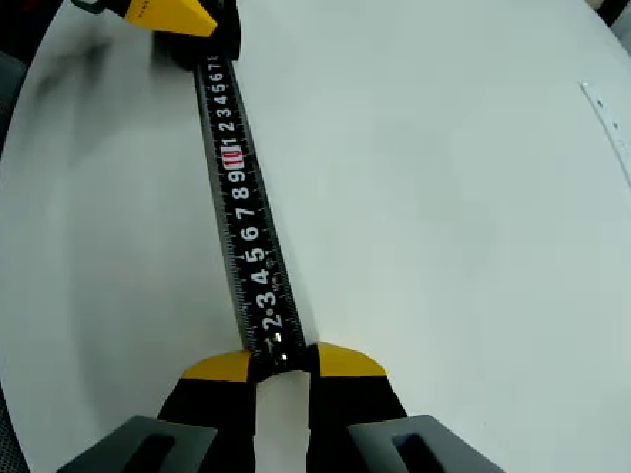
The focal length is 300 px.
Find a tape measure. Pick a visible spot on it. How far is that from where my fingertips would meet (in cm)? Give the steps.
Where the fingertips would meet: at (293, 336), depth: about 12.5 cm
Tape measure: at (259, 284), depth: about 11.7 cm
Ahead = object depth - fingertip depth = 11.7 - 12.5 = -0.8 cm
Right of the fingertips: about -1.4 cm
Down from the fingertips: about -2.8 cm
Straight-line distance = sqrt(ahead^2 + right^2 + down^2) = sqrt((-0.8)^2 + (-1.4)^2 + (-2.8)^2) = 3.2 cm
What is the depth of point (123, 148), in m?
0.164
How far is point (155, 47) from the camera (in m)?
0.196
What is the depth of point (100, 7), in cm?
12.2
